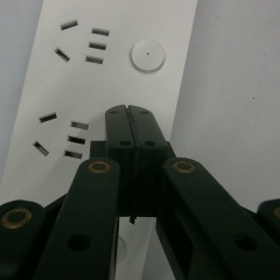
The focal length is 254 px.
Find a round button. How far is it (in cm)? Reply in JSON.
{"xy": [148, 55], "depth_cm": 11.2}
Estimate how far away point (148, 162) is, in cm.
8.1
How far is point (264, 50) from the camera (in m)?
0.14
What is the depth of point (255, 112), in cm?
13.8
